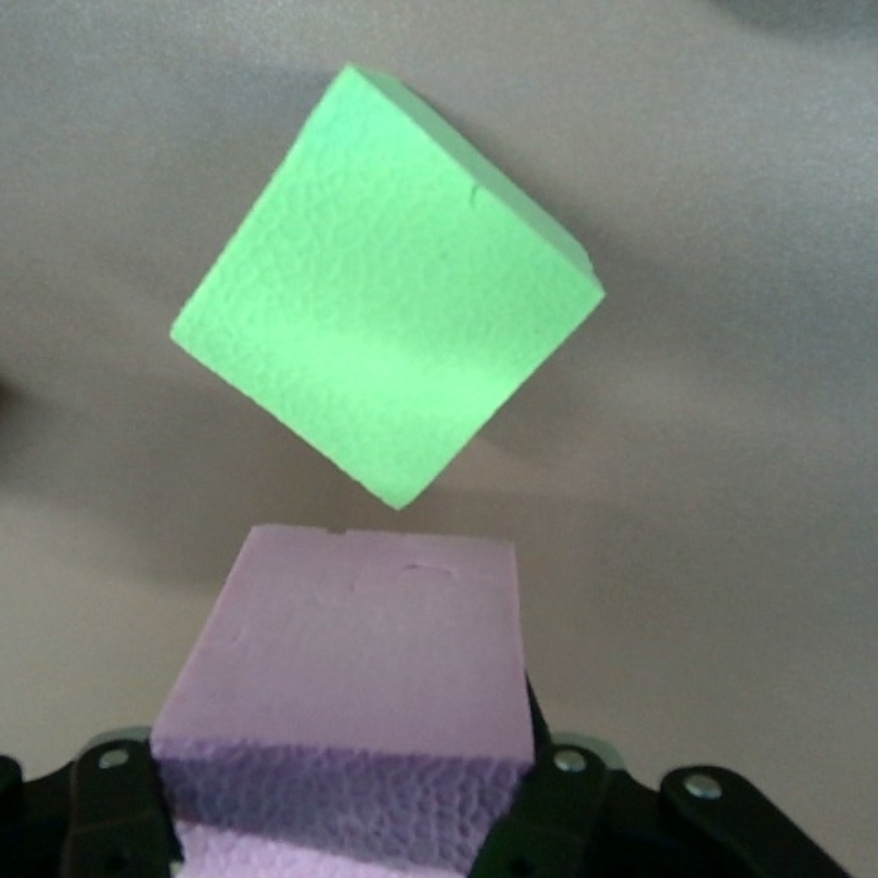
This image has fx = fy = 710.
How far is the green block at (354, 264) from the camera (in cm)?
12.8
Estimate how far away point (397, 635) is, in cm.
13.3
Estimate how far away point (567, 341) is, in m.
0.190
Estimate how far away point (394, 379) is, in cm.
13.7
